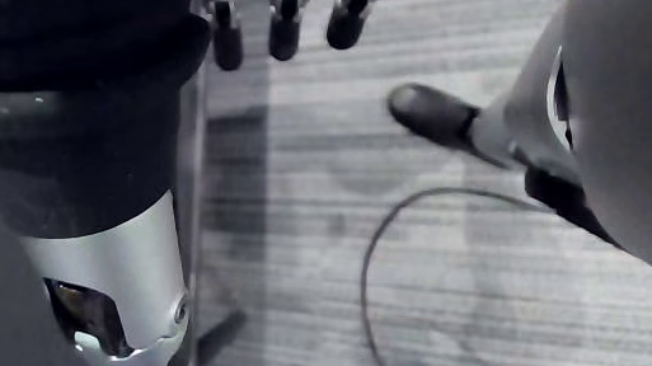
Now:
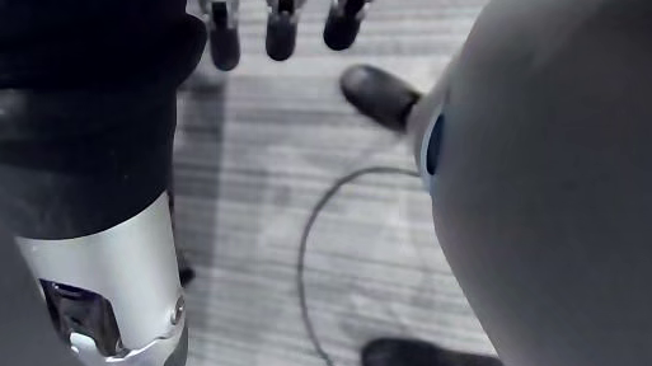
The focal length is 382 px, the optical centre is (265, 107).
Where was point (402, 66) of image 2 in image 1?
[452, 82]
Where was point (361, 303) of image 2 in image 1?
[436, 339]
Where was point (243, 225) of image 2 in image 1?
[296, 260]
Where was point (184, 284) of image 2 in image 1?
[237, 329]
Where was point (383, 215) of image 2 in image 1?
[448, 240]
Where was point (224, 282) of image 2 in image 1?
[280, 324]
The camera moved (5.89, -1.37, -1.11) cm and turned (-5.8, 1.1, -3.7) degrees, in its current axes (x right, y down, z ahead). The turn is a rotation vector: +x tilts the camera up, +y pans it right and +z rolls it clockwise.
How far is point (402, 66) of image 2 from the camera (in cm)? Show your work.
In image 1: (452, 82)
Lens distortion: small
Without the rotation = (452, 82) rotated by (5.8, -1.1, 3.7) degrees = (447, 55)
Disparity in x = 447 − 402 = 45 px
Pixels from centre = 447 − 265 = 182 px
Depth = (focal length × move right − pixels from centre × move ahead) / disparity = (382 × 5.89 − 182 × (-1.11)) / 45 = (2249.98 − (-202.02)) / 45 = 2452 / 45 = 54.5 cm
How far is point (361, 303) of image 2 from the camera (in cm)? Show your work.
In image 1: (436, 339)
Lens distortion: small
Without the rotation = (436, 339) rotated by (5.8, -1.1, 3.7) degrees = (405, 297)
Disparity in x = 405 − 361 = 44 px
Pixels from centre = 405 − 265 = 140 px
Depth = (focal length × move right − pixels from centre × move ahead) / disparity = (382 × 5.89 − 140 × (-1.11)) / 44 = (2249.98 − (-155.4)) / 44 = 2405.38 / 44 = 54.7 cm
